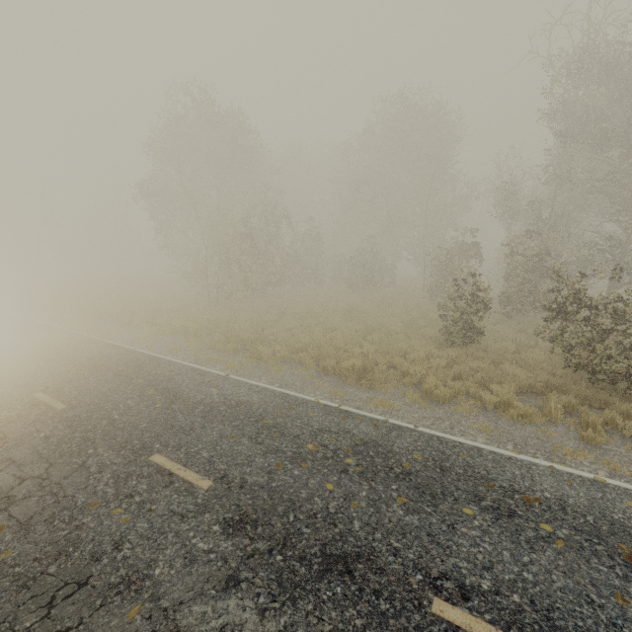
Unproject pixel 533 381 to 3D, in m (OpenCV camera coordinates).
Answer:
(6.57, 1.98, 9.54)

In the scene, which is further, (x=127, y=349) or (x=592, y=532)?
(x=127, y=349)

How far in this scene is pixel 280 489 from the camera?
511 centimetres

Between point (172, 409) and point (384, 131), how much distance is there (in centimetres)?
2750

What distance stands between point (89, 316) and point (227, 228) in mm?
9481

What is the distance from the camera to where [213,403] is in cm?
791

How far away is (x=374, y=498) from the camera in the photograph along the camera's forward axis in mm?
4945

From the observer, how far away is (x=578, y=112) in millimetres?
14906

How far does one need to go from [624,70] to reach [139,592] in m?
21.9

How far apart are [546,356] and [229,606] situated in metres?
12.2

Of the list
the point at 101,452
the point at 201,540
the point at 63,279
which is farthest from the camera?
the point at 63,279

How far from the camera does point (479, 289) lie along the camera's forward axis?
36.9ft

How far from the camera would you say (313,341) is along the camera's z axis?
13602mm

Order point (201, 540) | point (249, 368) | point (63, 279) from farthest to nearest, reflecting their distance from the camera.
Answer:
point (63, 279)
point (249, 368)
point (201, 540)

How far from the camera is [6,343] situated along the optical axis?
492 inches

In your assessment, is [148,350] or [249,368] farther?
[148,350]

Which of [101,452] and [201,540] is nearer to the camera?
[201,540]

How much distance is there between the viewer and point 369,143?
2902 cm

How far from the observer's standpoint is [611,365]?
8.07 metres

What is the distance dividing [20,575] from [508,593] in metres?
5.77
